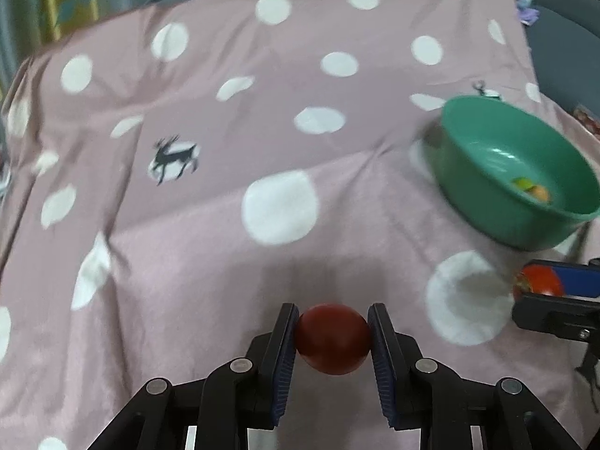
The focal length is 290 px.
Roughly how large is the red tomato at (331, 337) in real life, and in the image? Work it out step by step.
True span ≈ 2.9 cm
Edge pixels: (299, 318), (365, 357)
Apparent span = sqrt((365 - 299)^2 + (357 - 318)^2) = 77 px
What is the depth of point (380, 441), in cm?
14.4
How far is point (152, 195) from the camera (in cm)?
26.0
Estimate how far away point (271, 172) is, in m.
0.291
